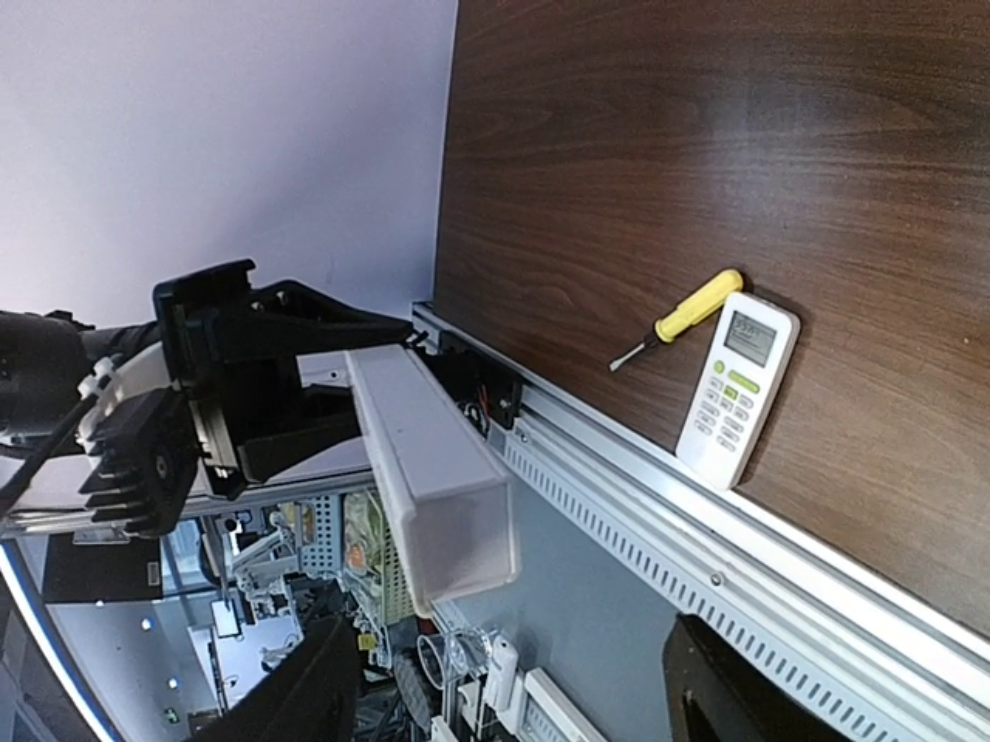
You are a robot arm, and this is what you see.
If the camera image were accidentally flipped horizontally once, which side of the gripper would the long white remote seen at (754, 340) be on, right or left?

left

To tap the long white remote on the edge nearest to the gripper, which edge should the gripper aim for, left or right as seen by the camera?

left

